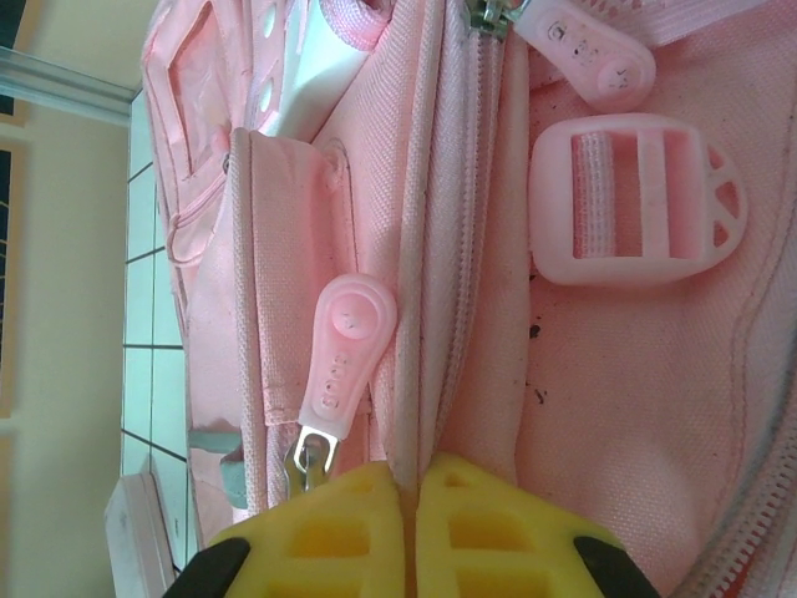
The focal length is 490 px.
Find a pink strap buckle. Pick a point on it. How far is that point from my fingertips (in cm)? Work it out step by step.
Where the fingertips would meet: pixel (409, 485), depth ≈ 9.3 cm
Pink strap buckle: pixel (638, 202), depth ≈ 9.3 cm
Ahead = object depth - fingertip depth = 9.3 - 9.3 = 0.0 cm
Right of the fingertips ≈ 4.3 cm
Down from the fingertips ≈ -5.4 cm
Total distance = √(ahead² + right² + down²) = √(0.0² + 4.3² + (-5.4)²) = 6.9 cm
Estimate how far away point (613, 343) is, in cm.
10.3
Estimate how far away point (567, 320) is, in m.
0.11
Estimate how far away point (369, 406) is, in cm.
9.6
